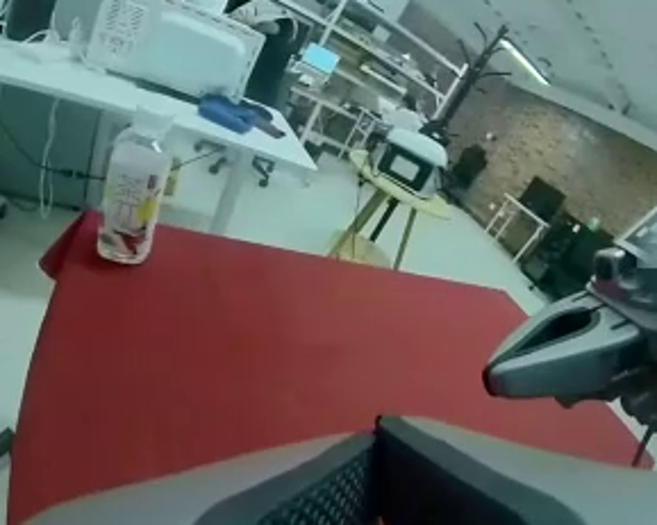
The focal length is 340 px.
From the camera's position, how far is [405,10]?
4209 mm

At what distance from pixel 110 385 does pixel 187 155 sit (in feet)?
8.41

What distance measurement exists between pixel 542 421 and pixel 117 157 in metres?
0.71

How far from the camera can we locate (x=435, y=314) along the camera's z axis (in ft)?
2.11

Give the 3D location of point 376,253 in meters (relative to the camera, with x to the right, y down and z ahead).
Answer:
(0.275, -0.053, 1.972)

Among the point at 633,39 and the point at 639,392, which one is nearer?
the point at 639,392

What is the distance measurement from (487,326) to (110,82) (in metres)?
1.12

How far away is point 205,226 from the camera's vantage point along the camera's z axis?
1.89 m

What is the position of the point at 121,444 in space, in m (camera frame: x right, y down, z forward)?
(-0.167, 0.142, 0.240)

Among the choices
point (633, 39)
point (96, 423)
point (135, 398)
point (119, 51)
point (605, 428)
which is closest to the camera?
point (96, 423)

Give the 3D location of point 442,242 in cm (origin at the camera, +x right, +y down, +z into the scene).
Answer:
(126.0, -22.9, 367.5)

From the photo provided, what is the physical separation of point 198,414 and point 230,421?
29mm

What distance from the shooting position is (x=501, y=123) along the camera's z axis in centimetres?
503.4

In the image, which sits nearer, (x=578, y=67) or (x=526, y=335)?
(x=526, y=335)

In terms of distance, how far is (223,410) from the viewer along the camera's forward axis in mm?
308

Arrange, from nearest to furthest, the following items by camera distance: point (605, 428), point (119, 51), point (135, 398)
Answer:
point (135, 398) → point (605, 428) → point (119, 51)

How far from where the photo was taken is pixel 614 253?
0.650ft

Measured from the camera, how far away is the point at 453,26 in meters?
4.19

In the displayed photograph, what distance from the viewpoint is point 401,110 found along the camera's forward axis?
3584mm

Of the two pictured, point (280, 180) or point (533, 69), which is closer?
point (280, 180)

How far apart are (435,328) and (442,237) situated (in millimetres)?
3406

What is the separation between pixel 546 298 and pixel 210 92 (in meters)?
4.44

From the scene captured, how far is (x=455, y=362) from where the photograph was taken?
0.54m
